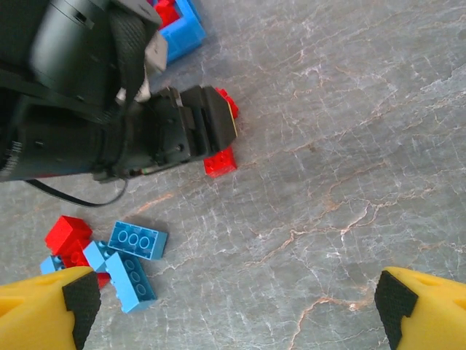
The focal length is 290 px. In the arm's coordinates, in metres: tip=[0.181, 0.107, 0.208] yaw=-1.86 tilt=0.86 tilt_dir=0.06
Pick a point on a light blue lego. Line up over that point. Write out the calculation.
Light blue lego: pixel (129, 238)
Going straight down, the gripper lands at: (313, 275)
Error right in the image: about -0.199 m
Error up in the image: about 0.039 m
Image right, in the arm's axes = (cos(yaw), sin(yaw)) = (cos(-1.86), sin(-1.86)) = (-0.285, -0.958)
Image up, in the arm's axes = (-sin(yaw), cos(yaw)) = (0.958, -0.285)
Move = error right * image right + error up * image up = -0.199 * (-0.285, -0.958) + 0.039 * (0.958, -0.285) = (0.094, 0.180) m
New position = tip + move = (0.181, 0.107) + (0.094, 0.180) = (0.275, 0.287) m
Length of the move = sqrt(0.094^2 + 0.180^2) = 0.203 m
Lined up before moving (within 0.02 m)? 0.203 >= 0.02, so no
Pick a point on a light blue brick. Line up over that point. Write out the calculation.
Light blue brick: pixel (97, 251)
Going straight down, the gripper lands at: (313, 275)
Error right in the image: about -0.234 m
Error up in the image: about 0.023 m
Image right, in the arm's axes = (cos(yaw), sin(yaw)) = (cos(-1.86), sin(-1.86)) = (-0.285, -0.958)
Image up, in the arm's axes = (-sin(yaw), cos(yaw)) = (0.958, -0.285)
Move = error right * image right + error up * image up = -0.234 * (-0.285, -0.958) + 0.023 * (0.958, -0.285) = (0.089, 0.218) m
New position = tip + move = (0.181, 0.107) + (0.089, 0.218) = (0.270, 0.325) m
Length of the move = sqrt(0.089^2 + 0.218^2) = 0.235 m
Lined up before moving (within 0.02 m)? 0.235 >= 0.02, so no
